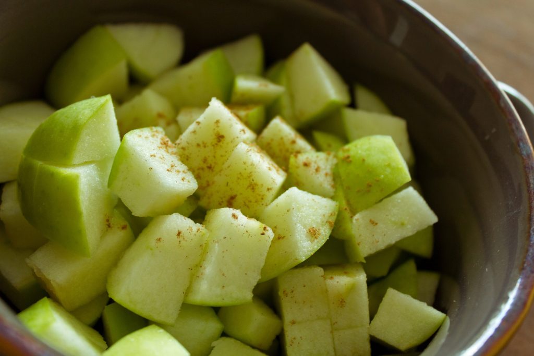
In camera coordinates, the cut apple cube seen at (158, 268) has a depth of 0.19 metres.
